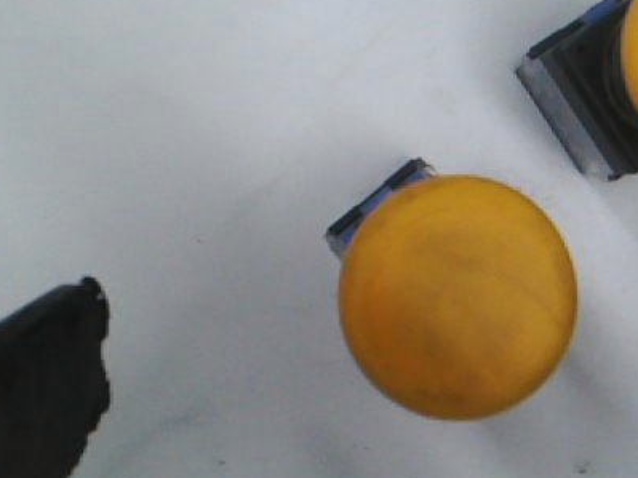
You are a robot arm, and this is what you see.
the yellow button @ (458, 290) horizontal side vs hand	right
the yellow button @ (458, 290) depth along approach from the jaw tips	10 mm
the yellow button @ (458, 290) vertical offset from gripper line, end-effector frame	10 mm up
